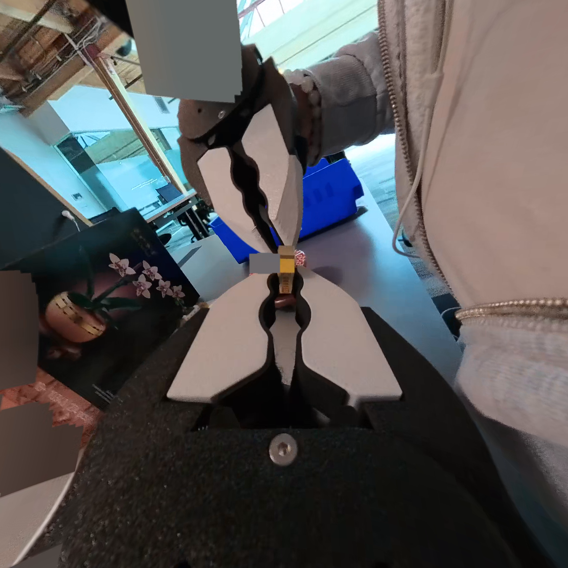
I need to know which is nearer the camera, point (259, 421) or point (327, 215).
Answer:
point (259, 421)
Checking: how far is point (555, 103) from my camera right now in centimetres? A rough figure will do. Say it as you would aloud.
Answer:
seven centimetres
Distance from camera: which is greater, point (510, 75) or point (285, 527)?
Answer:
point (510, 75)
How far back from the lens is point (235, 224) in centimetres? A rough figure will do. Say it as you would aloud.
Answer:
fifteen centimetres
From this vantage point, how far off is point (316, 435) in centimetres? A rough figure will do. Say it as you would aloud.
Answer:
five centimetres
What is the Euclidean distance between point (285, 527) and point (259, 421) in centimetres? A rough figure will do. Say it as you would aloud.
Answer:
eighteen centimetres
